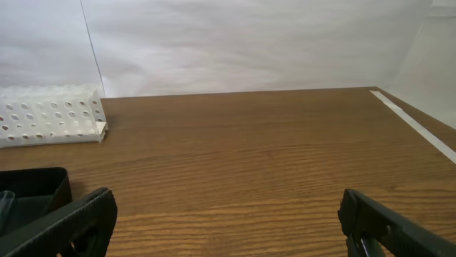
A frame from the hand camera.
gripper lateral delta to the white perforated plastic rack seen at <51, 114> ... Left 0.312 metres
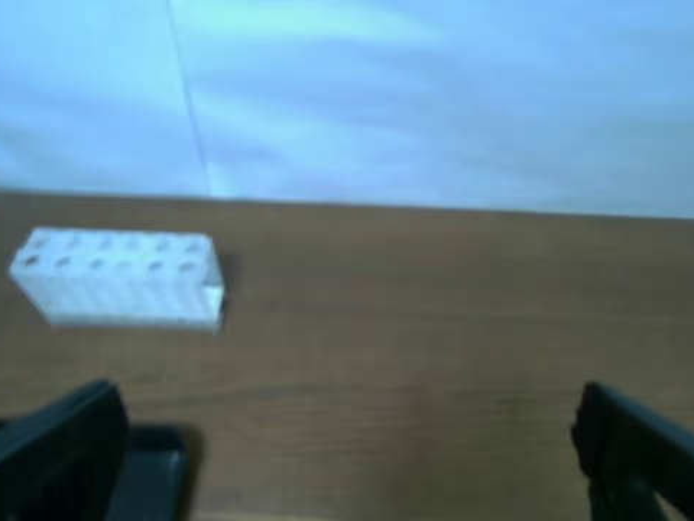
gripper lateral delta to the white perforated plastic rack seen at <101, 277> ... Left 0.238 metres
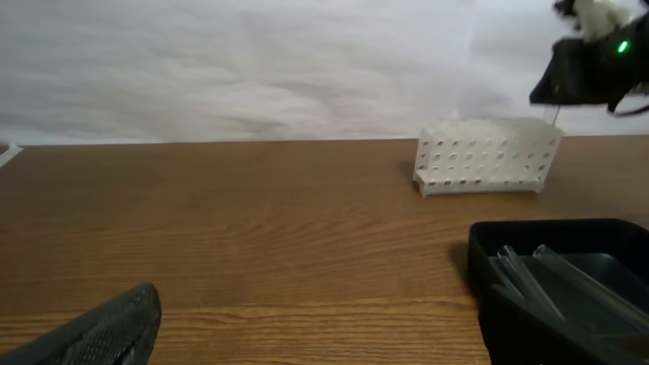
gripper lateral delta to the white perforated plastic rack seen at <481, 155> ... Right 0.201 metres
